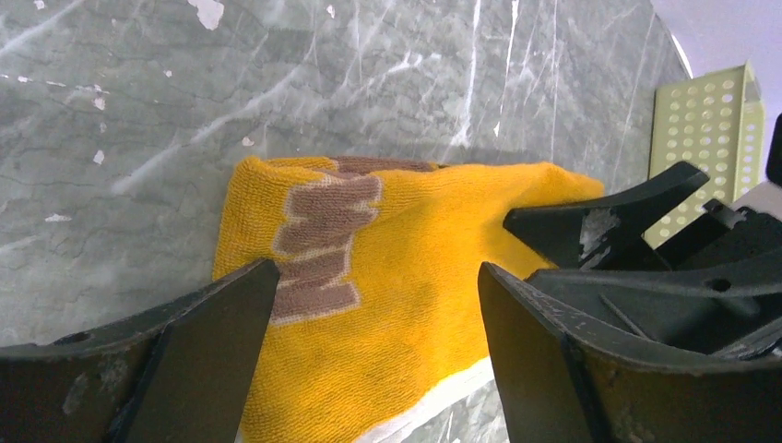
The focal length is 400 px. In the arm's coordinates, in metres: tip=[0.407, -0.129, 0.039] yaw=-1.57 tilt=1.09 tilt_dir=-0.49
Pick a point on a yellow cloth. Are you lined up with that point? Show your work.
Yellow cloth: at (378, 231)
Where the gripper would land if it went straight down: (339, 265)
Error right in the image ≈ 0.018 m
Error up in the image ≈ 0.015 m
Image right, in the arm's axes = (cos(yaw), sin(yaw)) = (cos(-1.57), sin(-1.57)) = (0.001, -1.000)
Image up, in the arm's axes = (-sin(yaw), cos(yaw)) = (1.000, 0.001)
Move = error right × image right + error up × image up = 0.018 × (0.001, -1.000) + 0.015 × (1.000, 0.001) = (0.015, -0.018) m
Goal = tip + move = (0.407, -0.129) + (0.015, -0.018) = (0.422, -0.147) m
Length of the move = √(0.015² + (-0.018)²) = 0.023 m
Lined up (within 0.02 m)? 0.023 ≥ 0.02, so no
